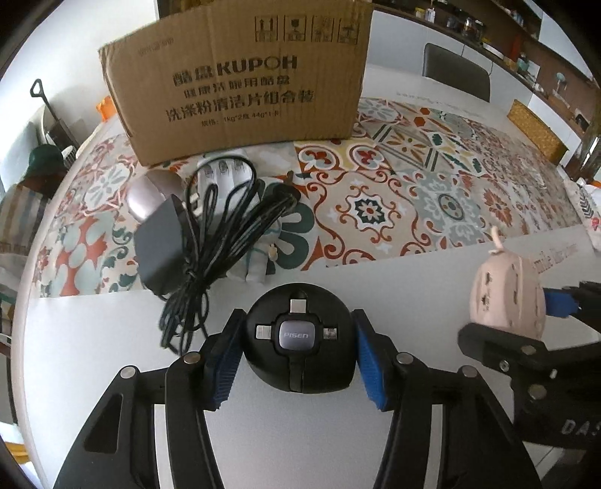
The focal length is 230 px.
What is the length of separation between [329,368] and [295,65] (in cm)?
20.7

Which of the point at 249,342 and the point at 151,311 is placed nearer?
the point at 249,342

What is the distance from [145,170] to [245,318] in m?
0.209

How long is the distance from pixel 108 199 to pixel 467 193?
38.9cm

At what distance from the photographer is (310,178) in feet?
0.623

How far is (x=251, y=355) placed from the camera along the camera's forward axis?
0.099m

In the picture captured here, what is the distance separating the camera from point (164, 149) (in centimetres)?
18.7

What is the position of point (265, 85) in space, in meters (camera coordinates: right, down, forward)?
(-0.027, -0.141, 0.152)

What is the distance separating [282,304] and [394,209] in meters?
0.126

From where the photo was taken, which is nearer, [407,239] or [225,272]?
[225,272]

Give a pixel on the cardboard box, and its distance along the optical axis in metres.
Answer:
(240, 83), 0.147 metres

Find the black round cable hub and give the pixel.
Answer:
(301, 339)

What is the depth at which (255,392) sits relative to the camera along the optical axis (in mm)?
110

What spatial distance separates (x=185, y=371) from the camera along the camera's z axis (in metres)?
0.066

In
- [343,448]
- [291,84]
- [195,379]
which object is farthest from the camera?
[291,84]

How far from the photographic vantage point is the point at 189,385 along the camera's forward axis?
0.060 m

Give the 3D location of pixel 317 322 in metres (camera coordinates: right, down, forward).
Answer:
(0.009, 0.030, 0.100)

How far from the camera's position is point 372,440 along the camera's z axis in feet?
0.310

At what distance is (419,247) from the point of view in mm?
158
